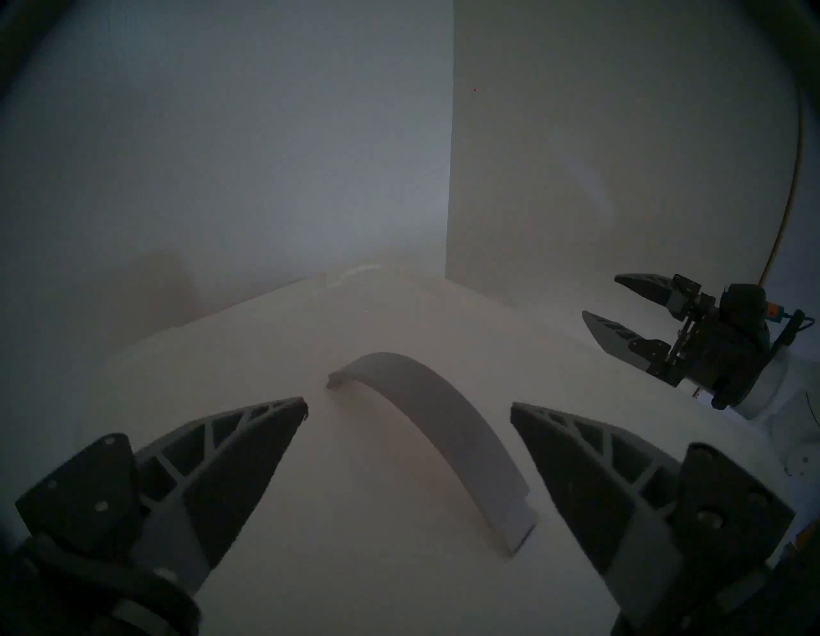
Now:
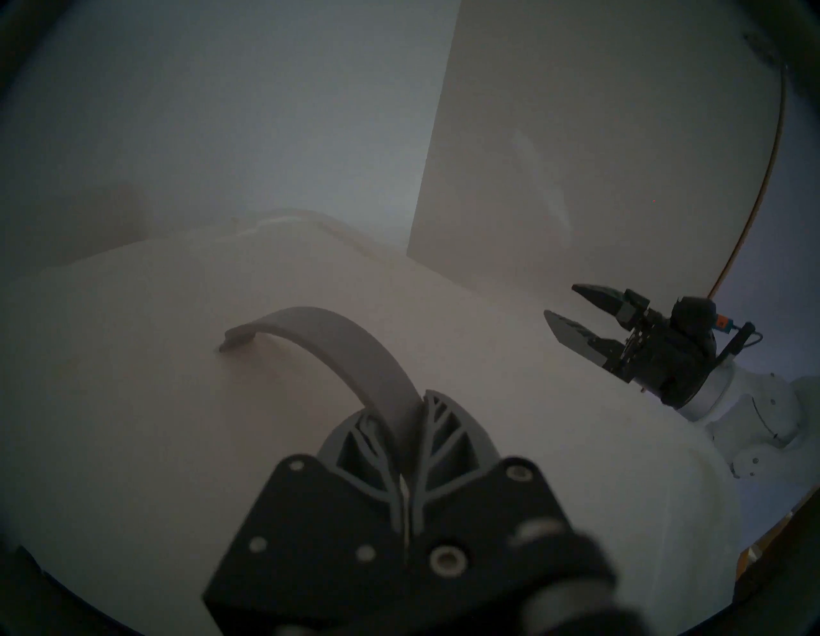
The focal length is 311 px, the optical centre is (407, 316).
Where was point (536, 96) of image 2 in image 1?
[551, 74]
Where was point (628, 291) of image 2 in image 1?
[676, 277]
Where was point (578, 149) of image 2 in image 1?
[605, 124]
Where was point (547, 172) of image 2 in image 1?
[577, 152]
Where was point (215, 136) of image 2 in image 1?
[237, 190]
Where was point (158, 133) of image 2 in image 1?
[183, 200]
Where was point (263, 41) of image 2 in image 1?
[259, 90]
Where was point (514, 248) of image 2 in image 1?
[554, 237]
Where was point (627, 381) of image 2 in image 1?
[675, 384]
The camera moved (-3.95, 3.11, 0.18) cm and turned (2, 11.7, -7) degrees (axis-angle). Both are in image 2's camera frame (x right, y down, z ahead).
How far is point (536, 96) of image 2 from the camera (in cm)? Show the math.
In image 1: (551, 74)
Lens distortion: too large to triangulate
Depth by eye ≈ 43.0 cm
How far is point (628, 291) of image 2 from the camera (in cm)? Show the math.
In image 1: (676, 277)
Lens distortion: too large to triangulate
Depth by eye ≈ 36.0 cm
